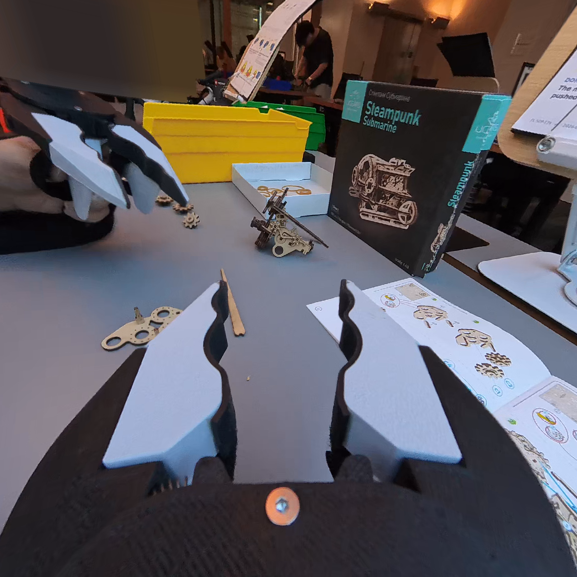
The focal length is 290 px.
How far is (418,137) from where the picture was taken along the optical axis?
0.296m

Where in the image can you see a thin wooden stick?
[232, 305]

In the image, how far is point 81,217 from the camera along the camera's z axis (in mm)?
236

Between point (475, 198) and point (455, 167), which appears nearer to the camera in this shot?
point (455, 167)

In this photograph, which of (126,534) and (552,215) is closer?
(126,534)

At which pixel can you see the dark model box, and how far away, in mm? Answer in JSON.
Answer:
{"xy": [408, 176], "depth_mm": 314}

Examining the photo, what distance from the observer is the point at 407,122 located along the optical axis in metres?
0.304

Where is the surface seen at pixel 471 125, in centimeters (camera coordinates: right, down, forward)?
(15.2, -13.4, 24.9)

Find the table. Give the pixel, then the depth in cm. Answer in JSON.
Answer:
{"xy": [280, 371], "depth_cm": 21.1}

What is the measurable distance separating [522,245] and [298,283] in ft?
1.220

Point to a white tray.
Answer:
(278,183)

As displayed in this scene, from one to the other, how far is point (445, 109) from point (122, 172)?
0.296 m

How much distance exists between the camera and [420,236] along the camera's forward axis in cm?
31.5

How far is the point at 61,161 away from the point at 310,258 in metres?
0.242

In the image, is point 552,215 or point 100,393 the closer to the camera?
point 100,393

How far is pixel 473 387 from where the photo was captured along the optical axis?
0.671 ft

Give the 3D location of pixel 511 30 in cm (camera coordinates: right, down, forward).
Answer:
(284.4, -326.6, 390.8)

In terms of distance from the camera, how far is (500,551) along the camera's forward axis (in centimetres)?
4.5

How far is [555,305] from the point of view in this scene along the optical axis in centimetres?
30.5

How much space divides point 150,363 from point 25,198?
0.971ft

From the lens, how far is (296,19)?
3.373ft
